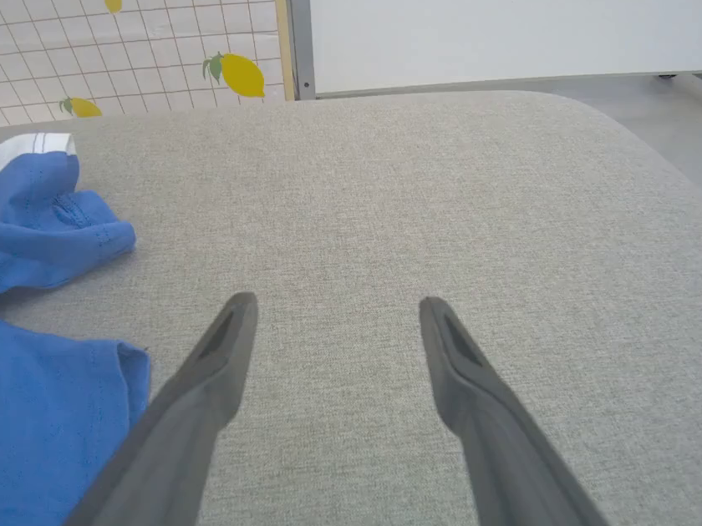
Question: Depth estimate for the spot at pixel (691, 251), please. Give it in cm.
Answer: 26.8 cm.

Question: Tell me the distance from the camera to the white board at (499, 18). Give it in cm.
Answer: 100.7 cm.

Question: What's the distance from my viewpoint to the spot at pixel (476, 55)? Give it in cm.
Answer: 106.2 cm.

